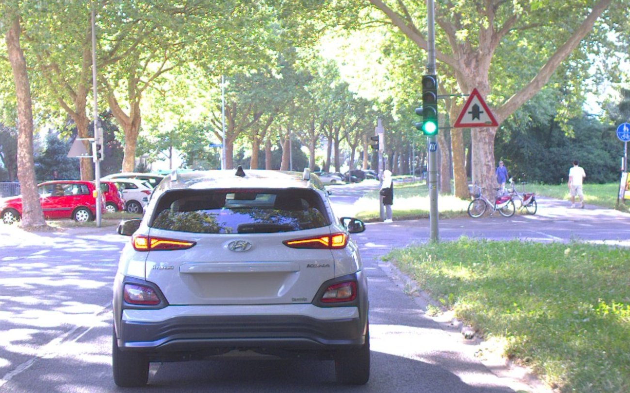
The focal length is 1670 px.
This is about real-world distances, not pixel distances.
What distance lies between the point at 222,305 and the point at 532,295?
25.5ft

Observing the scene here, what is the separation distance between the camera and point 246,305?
11065 mm

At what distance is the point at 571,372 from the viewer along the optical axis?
38.5 feet

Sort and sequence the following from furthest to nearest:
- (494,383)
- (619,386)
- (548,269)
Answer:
(548,269) → (494,383) → (619,386)

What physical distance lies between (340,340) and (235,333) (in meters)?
0.72

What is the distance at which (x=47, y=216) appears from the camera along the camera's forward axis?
53.3m

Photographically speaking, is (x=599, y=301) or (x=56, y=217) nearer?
(x=599, y=301)

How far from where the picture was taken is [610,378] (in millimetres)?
11101

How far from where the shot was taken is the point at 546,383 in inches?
469

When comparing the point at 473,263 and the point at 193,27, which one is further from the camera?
the point at 193,27

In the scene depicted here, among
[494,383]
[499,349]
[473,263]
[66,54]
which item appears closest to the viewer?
[494,383]

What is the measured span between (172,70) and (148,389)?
61.7 m

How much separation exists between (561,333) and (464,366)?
45.8 inches

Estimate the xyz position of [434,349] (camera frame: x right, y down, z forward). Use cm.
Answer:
(105, 134, 1470)

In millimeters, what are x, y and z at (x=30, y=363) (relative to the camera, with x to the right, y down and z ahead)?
(-2380, 1388, 13931)

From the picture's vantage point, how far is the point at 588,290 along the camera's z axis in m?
17.8

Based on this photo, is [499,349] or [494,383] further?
[499,349]

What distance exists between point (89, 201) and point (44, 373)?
147ft

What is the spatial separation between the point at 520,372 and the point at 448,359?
0.95 metres

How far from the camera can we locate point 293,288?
1105 cm

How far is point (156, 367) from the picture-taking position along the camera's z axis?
11363 millimetres

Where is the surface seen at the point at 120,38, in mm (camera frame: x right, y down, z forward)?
(-7710, -6223, 65986)

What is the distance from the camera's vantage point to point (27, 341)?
52.1 ft
